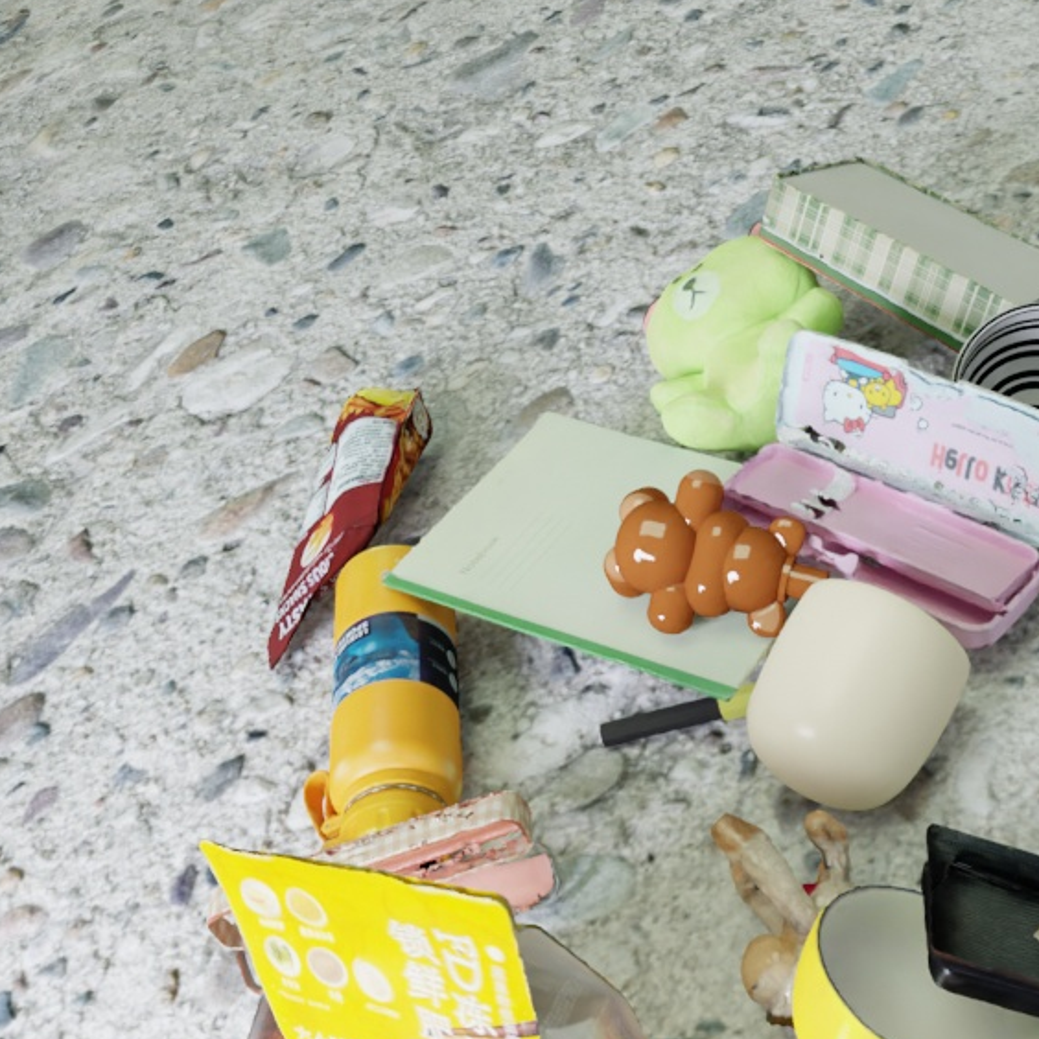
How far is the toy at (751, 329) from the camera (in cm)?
114.6
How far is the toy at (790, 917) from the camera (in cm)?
81.6
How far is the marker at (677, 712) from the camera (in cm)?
96.6
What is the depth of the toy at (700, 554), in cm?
95.3
